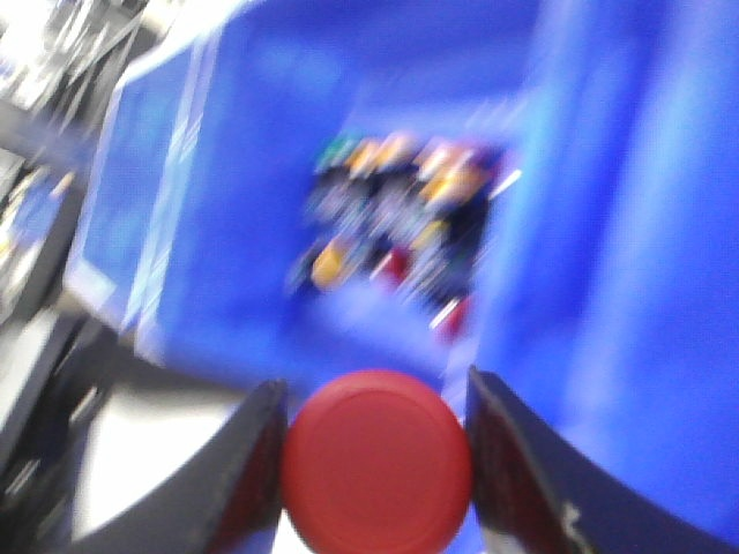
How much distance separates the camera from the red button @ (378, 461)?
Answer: 98 mm
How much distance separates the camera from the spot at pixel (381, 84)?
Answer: 521 mm
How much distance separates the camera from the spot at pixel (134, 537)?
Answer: 66 mm
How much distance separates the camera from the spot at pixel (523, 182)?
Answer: 188 mm
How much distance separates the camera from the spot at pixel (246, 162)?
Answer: 513 mm
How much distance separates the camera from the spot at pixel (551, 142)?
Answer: 190 mm
